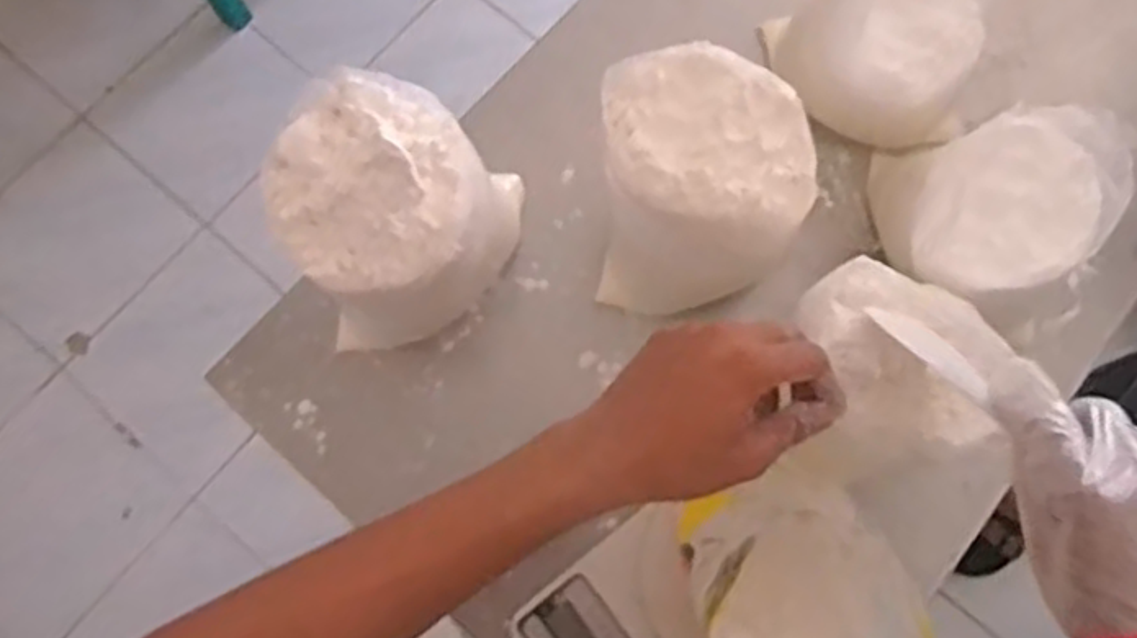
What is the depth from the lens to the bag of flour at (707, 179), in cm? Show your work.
Edge pixels: (700, 41), (700, 308)
True size across the view ≈ 18.5 cm
Size in pixels = 308 - 41 = 267 px
Focal length ≈ 980 px
Distance = focal length × true size / size in pixels = 980 × 18.5 / 267 = 67.9 cm
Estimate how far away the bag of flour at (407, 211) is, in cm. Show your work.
Edge pixels: (286, 123), (476, 306)
True size across the view ≈ 17.6 cm
Size in pixels = √((476 - 286)² + (306 - 123)²) = 264 px
Distance = focal length × true size / size in pixels = 980 × 17.6 / 264 = 65.3 cm
